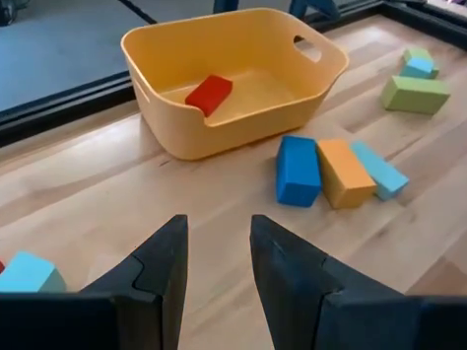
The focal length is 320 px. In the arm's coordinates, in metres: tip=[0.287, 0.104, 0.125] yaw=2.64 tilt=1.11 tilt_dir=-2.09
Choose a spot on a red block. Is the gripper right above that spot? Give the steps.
Red block: pixel (209, 94)
Going straight down, the gripper lands at: (199, 348)
Gap right in the picture ≈ 0.012 m
Gap up in the picture ≈ 0.259 m
Picture right, in the arm's axes = (cos(yaw), sin(yaw)) = (cos(2.64), sin(2.64)) = (-0.877, 0.481)
Picture up, in the arm's axes = (-sin(yaw), cos(yaw)) = (-0.481, -0.877)
Move = gap right × picture right + gap up × picture up = 0.012 × (-0.877, 0.481) + 0.259 × (-0.481, -0.877) = (-0.135, -0.221) m
New position = tip + move = (0.287, 0.104) + (-0.135, -0.221) = (0.152, -0.117) m
Distance to move = √((-0.135)² + (-0.221)²) = 0.259 m
Lined up (within 0.02 m)? 0.259 ≥ 0.02, so no
